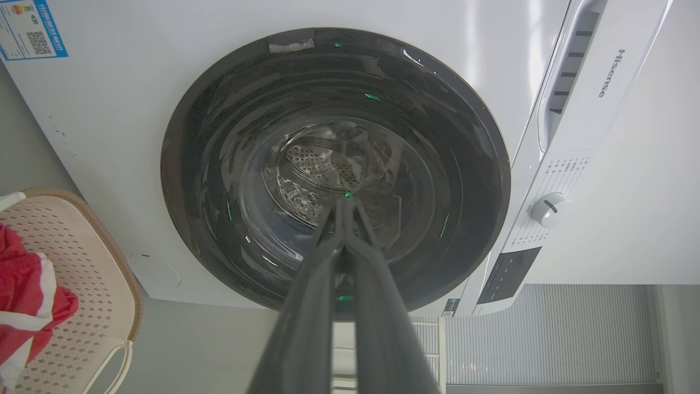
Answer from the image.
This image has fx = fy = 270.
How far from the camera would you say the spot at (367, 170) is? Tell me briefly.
The spot at (367, 170) lies at roughly 44.7 centimetres from the camera.

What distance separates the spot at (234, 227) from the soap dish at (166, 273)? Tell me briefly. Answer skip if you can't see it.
skip

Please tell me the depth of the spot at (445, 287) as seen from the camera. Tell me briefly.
The depth of the spot at (445, 287) is 46.1 centimetres.

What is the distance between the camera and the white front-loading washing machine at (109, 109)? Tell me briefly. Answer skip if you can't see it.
The white front-loading washing machine at (109, 109) appears at a camera distance of 36.7 centimetres.

